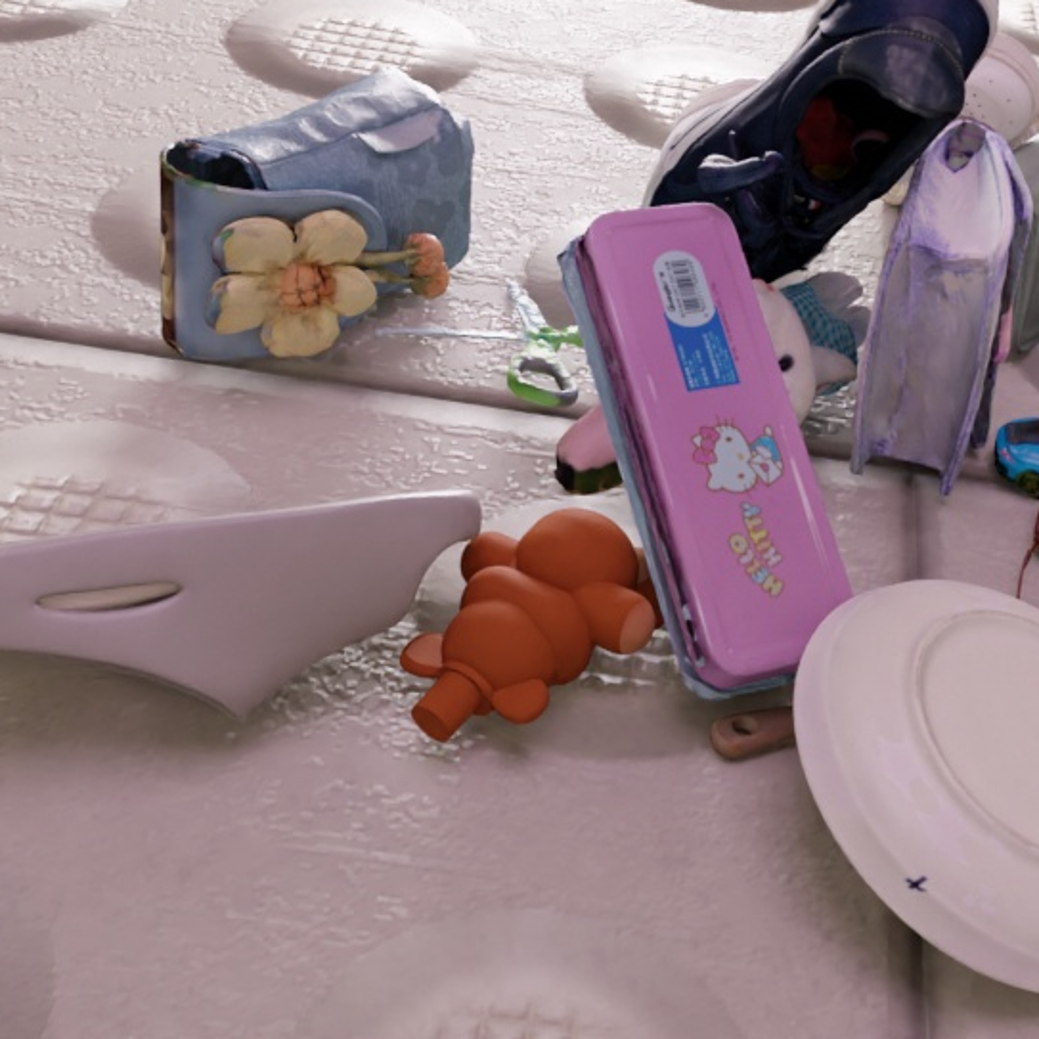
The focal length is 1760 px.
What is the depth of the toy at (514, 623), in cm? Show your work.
Edges: (399, 657), (650, 585)
True span ≈ 10.9 cm
Span in the image = √((650 - 399)² + (657 - 585)²) = 261 px
Depth = focal length · true span / span in the image = 1760 · 10.9 / 261 = 73.5 cm
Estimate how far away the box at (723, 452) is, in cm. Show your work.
Edges: (636, 211), (783, 687)
True span ≈ 21.4 cm
Span in the image = √((783 - 636)² + (687 - 211)²) = 498 px
Depth = focal length · true span / span in the image = 1760 · 21.4 / 498 = 75.6 cm
